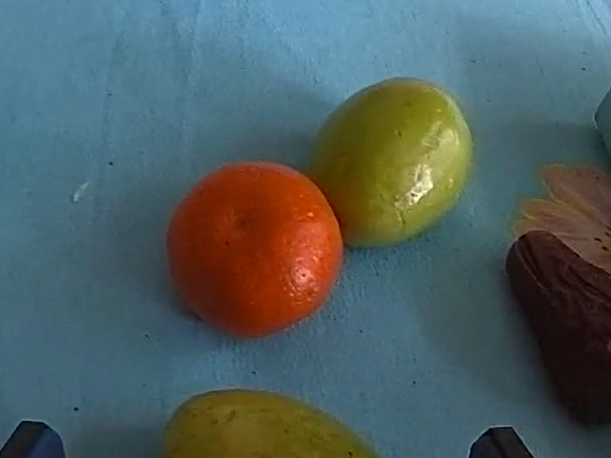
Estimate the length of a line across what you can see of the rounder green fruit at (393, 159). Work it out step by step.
Real size ≈ 3.8 cm
Endpoints: (357, 92), (431, 227)
Size in the image = sqrt((431 - 357)^2 + (227 - 92)^2) = 154 px
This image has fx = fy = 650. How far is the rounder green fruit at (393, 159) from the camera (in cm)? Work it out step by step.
Distance = focal length * real size / size in the image = 650 * 3.8 / 154 = 16.0 cm
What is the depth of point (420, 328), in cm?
15.8
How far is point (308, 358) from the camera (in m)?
0.15
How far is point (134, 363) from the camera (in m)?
0.14
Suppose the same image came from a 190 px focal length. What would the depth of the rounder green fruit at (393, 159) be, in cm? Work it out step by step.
Distance = focal length * real size / size in the image = 190 * 3.8 / 154 = 4.7 cm
